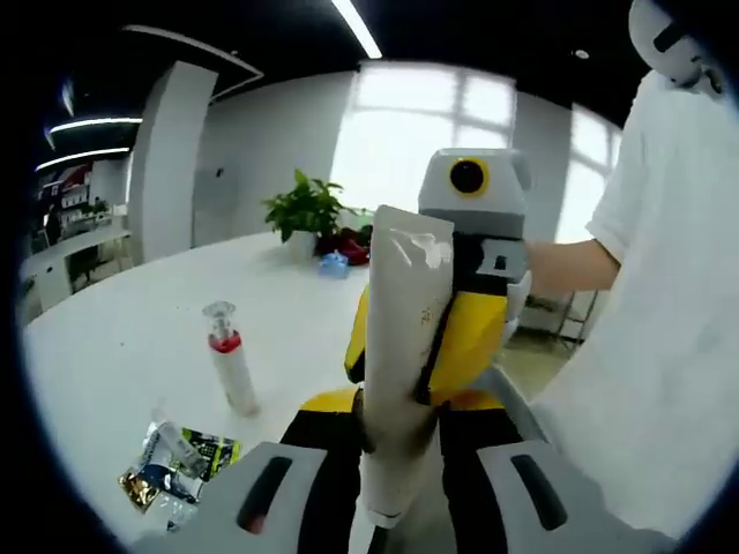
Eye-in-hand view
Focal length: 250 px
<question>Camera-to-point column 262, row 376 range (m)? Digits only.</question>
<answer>0.36</answer>
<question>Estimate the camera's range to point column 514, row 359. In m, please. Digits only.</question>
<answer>1.84</answer>
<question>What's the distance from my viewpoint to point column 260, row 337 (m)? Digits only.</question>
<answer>0.45</answer>
